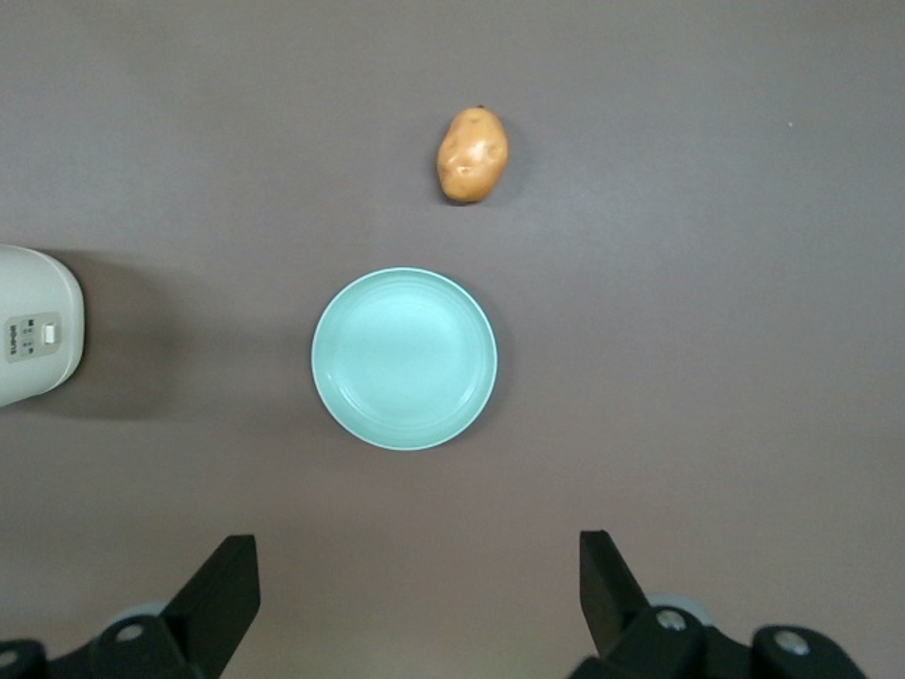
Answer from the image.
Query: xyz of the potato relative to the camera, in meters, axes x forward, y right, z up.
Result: (0.524, 0.014, 0.179)
